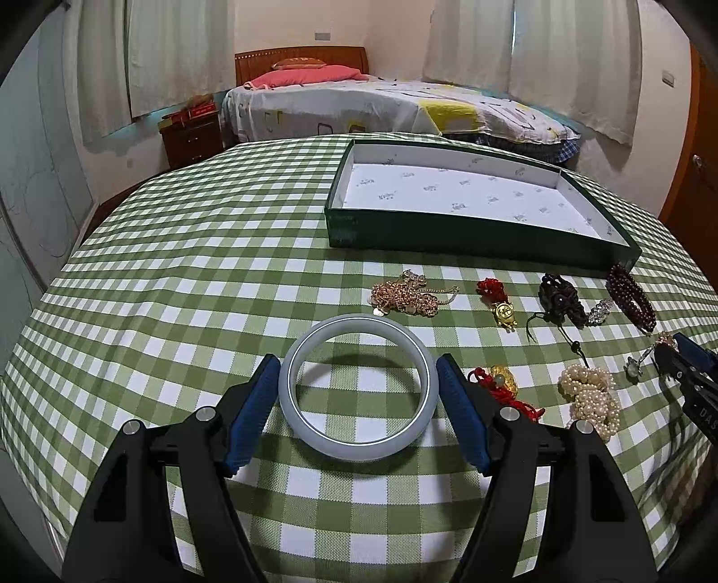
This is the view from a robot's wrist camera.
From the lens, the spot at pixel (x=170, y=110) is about 144.1 cm away.
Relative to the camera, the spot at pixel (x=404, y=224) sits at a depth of 19.0 cm.
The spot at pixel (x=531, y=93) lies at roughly 115.0 cm from the camera.
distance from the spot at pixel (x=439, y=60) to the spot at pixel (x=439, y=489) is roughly 240.4 cm
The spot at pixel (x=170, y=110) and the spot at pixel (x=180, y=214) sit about 218.0 cm from each other.
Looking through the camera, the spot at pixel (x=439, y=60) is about 151.7 cm away.
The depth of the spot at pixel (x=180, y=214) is 27.1 cm.
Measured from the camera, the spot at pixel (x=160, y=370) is 13.1 cm away.
